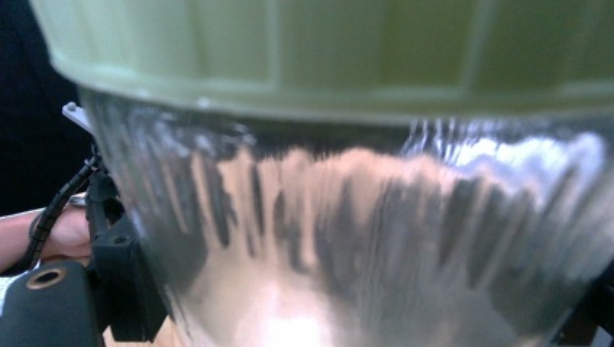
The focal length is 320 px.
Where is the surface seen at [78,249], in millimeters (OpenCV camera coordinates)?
(-235, 79, 323)

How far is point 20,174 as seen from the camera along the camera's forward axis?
998 mm

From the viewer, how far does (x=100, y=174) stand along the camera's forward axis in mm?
276

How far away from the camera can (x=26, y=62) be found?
2.825 feet

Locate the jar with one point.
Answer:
[348, 217]

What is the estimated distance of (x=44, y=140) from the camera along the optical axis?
979mm

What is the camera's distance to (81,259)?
343 millimetres

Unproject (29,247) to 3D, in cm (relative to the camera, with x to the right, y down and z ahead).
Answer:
(-27.0, 7.3, 30.5)

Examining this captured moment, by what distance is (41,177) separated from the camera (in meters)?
1.024

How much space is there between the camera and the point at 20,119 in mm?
926

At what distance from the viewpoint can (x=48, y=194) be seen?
1.049 meters
